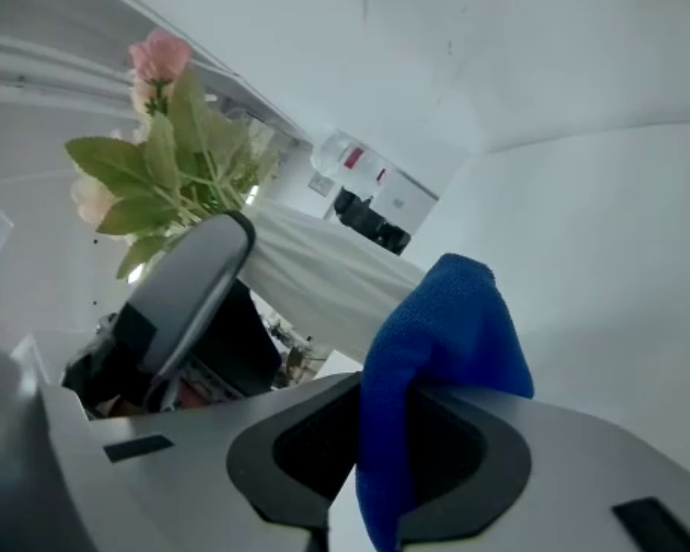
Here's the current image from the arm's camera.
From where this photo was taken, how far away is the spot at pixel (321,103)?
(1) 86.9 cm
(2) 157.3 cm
(1)
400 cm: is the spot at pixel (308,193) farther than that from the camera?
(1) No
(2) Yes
(2)
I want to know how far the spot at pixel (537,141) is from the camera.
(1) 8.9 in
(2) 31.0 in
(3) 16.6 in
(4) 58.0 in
(1)
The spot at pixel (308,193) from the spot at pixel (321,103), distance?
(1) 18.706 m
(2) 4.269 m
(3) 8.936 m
(2)
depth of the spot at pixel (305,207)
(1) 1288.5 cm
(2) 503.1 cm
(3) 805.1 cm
(2)
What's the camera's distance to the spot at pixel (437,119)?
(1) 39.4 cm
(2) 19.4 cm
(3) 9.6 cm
(1)
